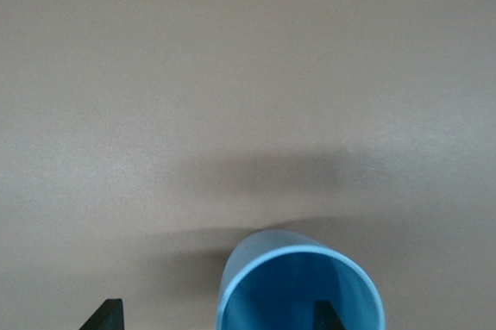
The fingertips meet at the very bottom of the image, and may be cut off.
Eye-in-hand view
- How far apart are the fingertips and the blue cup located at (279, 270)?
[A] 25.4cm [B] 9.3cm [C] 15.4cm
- B
